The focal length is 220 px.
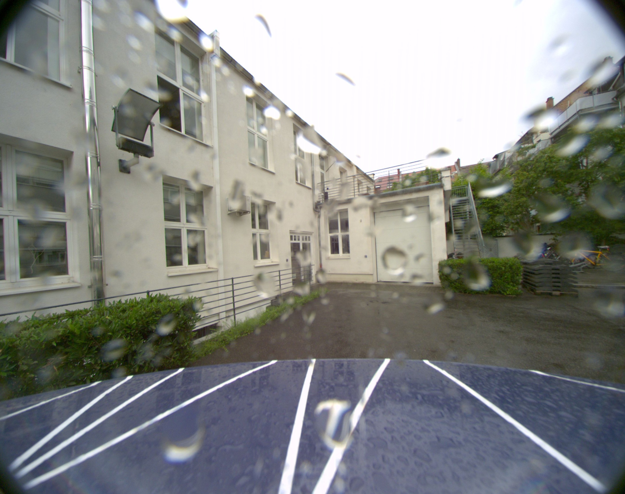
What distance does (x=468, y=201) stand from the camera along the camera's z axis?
15.4 meters

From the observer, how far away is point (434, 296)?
8.72m

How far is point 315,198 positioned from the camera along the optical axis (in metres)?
11.6

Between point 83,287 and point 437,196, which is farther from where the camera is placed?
point 437,196

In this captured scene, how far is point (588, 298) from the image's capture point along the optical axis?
6024 mm

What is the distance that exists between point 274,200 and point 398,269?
6341 mm

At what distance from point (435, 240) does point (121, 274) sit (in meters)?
9.67

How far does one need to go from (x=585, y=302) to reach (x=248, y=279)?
30.7 ft

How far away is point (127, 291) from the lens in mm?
4572

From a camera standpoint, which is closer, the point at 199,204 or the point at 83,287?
the point at 83,287

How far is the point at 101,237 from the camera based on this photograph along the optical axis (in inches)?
169

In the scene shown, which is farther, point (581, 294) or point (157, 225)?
point (581, 294)

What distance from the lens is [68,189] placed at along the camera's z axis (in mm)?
3914

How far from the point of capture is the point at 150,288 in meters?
4.92

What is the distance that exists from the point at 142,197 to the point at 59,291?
228 cm

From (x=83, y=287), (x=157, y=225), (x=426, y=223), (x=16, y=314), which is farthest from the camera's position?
(x=426, y=223)

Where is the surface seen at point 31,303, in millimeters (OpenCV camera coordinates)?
(-4493, 852, 3491)

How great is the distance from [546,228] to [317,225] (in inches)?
654

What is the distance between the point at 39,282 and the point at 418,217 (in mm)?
11225

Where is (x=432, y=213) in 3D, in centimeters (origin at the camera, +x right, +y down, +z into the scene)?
(468, -140, 865)

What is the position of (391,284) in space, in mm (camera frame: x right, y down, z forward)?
(3624, 1611, 10275)

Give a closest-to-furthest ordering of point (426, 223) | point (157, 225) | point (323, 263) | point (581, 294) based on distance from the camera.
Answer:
point (157, 225)
point (581, 294)
point (426, 223)
point (323, 263)

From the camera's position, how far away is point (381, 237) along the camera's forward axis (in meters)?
10.5
